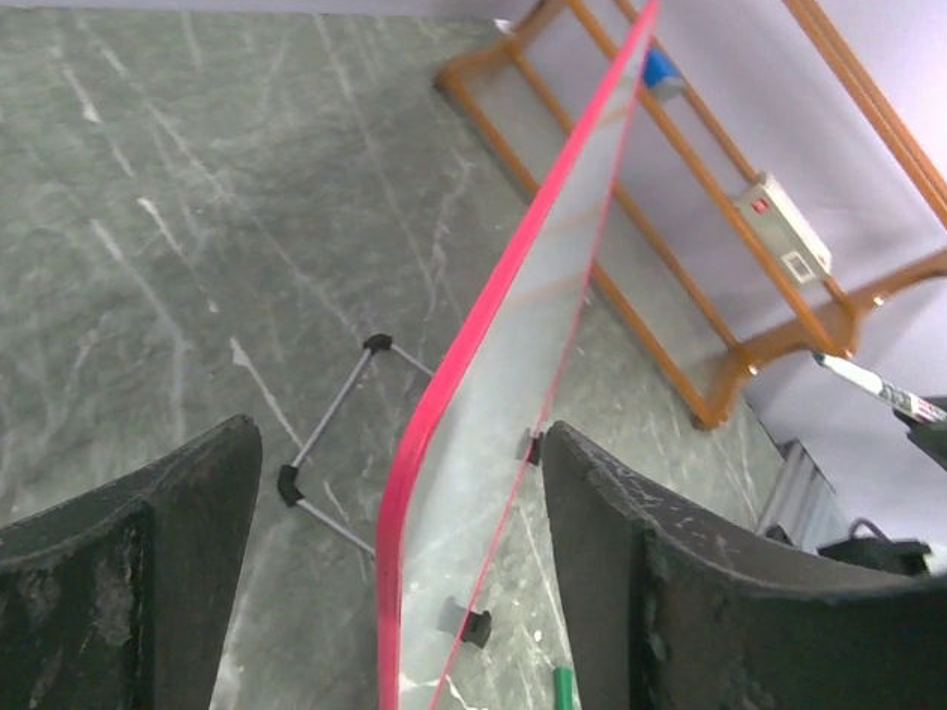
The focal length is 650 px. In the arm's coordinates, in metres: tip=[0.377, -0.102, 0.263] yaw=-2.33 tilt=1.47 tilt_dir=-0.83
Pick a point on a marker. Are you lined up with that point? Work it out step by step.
Marker: pixel (907, 403)
Where the gripper would land if it went straight down: (399, 429)
Error right in the image ~ 0.292 m
Error up in the image ~ 0.091 m
Image right, in the arm's axes = (cos(yaw), sin(yaw)) = (cos(-2.33), sin(-2.33)) = (-0.688, -0.725)
Image up, in the arm's axes = (-sin(yaw), cos(yaw)) = (0.725, -0.688)
Move = error right * image right + error up * image up = 0.292 * (-0.688, -0.725) + 0.091 * (0.725, -0.688) = (-0.135, -0.274) m
New position = tip + move = (0.377, -0.102) + (-0.135, -0.274) = (0.242, -0.376) m
Length of the move = sqrt((-0.135)**2 + (-0.274)**2) = 0.305 m
Lined up (within 0.02 m)? 0.305 >= 0.02, so no
